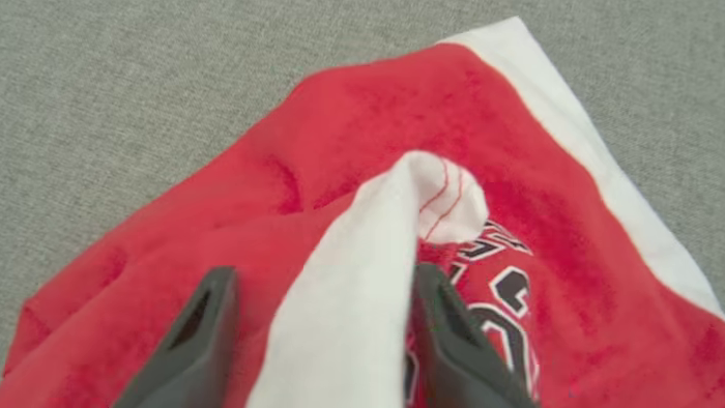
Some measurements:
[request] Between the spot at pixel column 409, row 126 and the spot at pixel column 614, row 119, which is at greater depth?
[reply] the spot at pixel column 614, row 119
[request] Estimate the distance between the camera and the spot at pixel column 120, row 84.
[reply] 182 millimeters
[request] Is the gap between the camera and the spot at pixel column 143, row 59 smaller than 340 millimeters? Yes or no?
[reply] yes
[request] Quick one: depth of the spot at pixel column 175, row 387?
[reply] 74 millimeters
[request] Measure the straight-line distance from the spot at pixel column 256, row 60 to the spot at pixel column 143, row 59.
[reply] 43 millimeters
